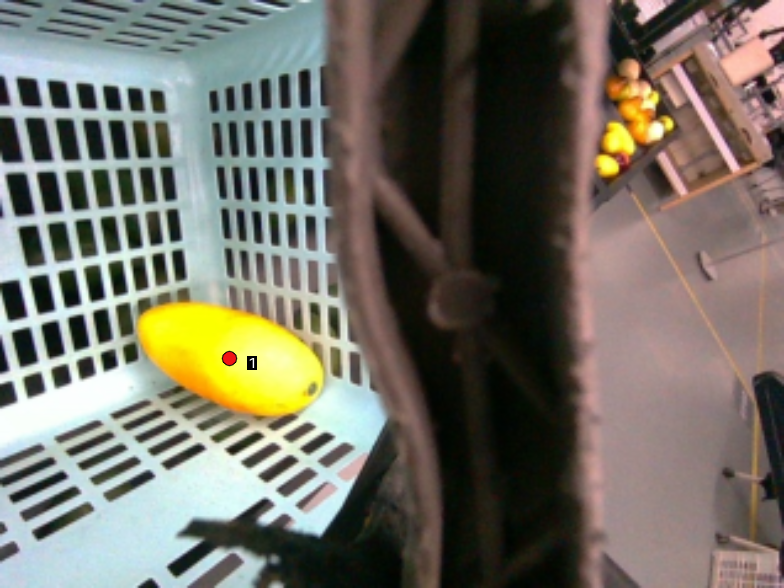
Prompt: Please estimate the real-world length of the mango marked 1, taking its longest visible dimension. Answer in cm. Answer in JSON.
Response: {"answer_cm": 11.8}

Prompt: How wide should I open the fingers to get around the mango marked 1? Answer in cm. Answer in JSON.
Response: {"answer_cm": 5.6}

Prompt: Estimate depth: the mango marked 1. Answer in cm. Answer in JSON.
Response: {"answer_cm": 27.8}

